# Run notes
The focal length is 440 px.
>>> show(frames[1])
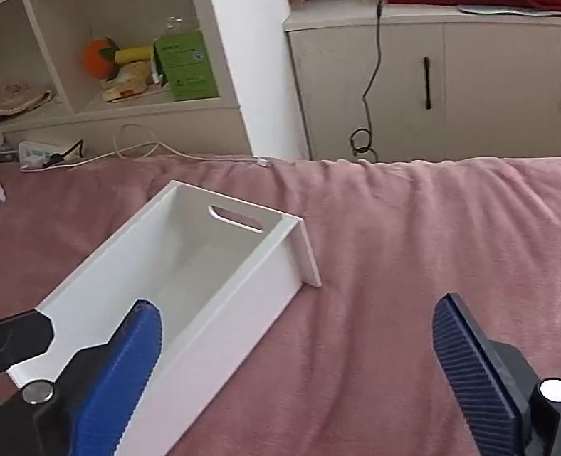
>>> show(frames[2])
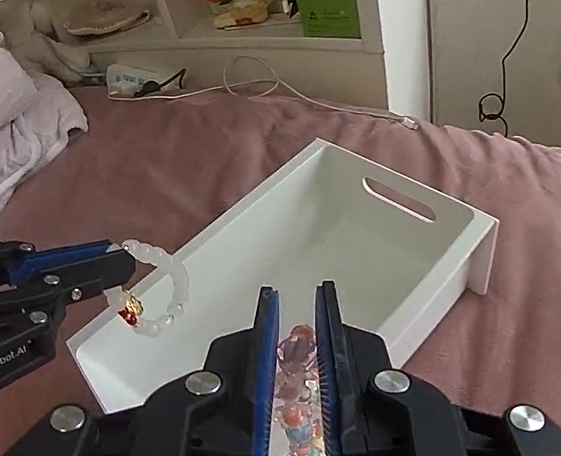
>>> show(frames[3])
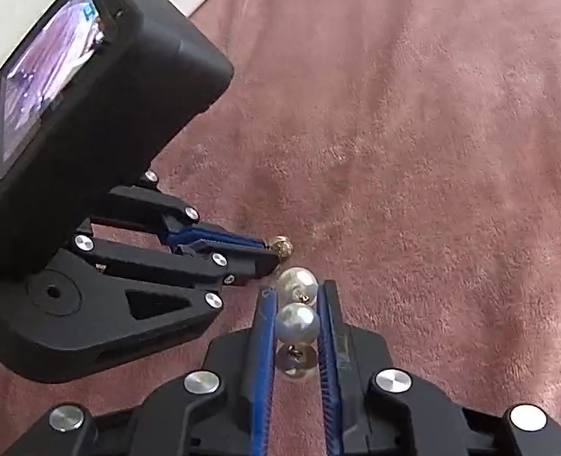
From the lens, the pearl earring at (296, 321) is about 121 mm away.
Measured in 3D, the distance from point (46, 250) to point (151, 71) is 54 mm.
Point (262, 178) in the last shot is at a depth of 255 mm.
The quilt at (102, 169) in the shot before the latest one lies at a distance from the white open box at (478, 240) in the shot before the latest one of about 527 mm.
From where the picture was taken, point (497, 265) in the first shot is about 412 mm away.
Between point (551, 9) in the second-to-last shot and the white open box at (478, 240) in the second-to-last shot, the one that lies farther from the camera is point (551, 9) in the second-to-last shot.
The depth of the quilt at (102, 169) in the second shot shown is 610 mm.
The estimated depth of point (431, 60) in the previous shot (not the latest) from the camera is 875 mm.
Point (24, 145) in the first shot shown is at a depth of 894 mm.
